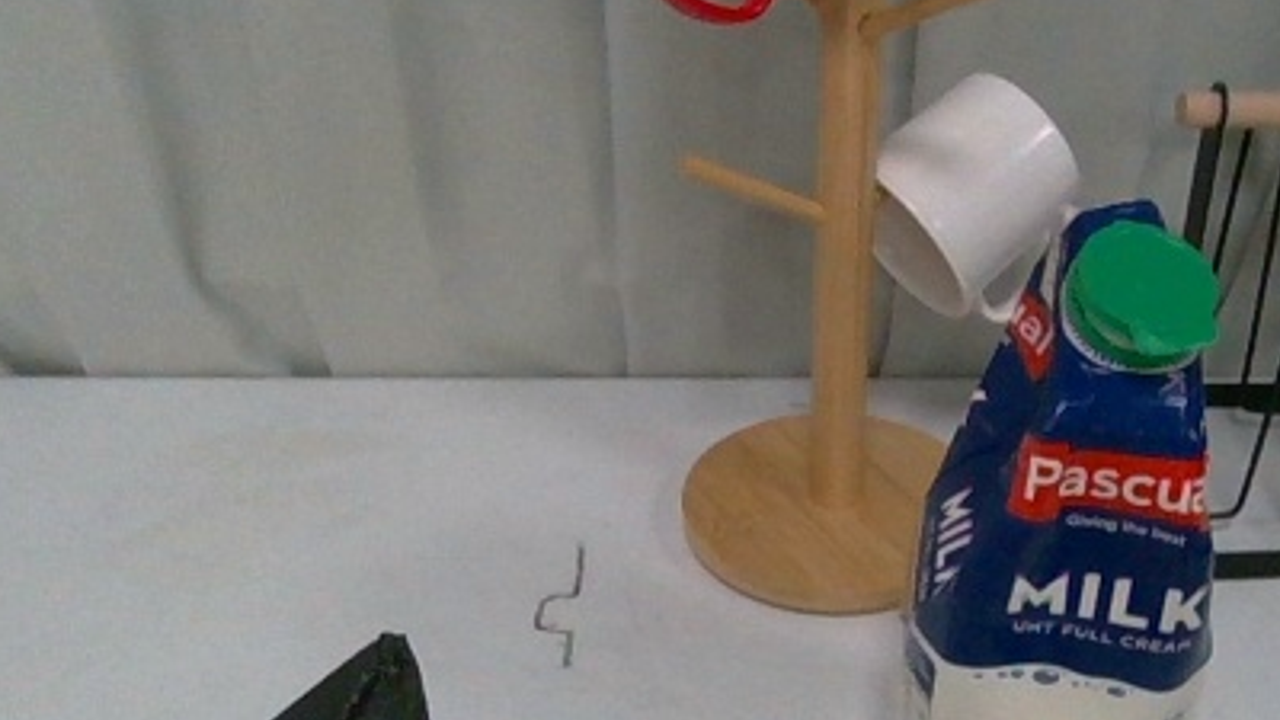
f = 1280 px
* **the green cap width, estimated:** 31 mm
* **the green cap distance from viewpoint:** 266 mm
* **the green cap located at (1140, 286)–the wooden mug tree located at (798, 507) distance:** 277 mm
